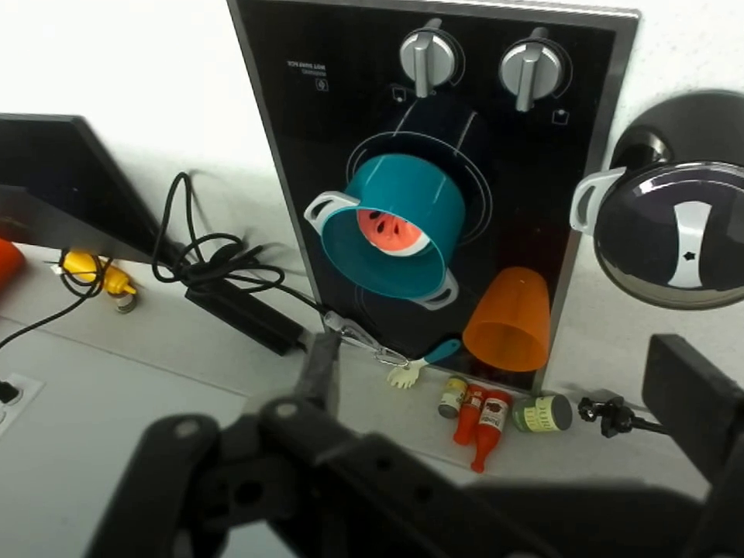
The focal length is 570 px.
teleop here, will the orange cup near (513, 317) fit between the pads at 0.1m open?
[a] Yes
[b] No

[a] Yes

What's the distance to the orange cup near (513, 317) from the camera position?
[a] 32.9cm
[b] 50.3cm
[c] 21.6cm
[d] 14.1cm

[b] 50.3cm

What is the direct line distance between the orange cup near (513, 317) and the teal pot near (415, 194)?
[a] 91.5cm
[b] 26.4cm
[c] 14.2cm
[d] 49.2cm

[c] 14.2cm

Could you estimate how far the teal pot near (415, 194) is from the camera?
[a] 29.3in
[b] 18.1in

[b] 18.1in

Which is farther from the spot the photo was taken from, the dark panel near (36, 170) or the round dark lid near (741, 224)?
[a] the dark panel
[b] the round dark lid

[a] the dark panel

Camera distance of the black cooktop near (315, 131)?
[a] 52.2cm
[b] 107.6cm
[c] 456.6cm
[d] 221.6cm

[a] 52.2cm

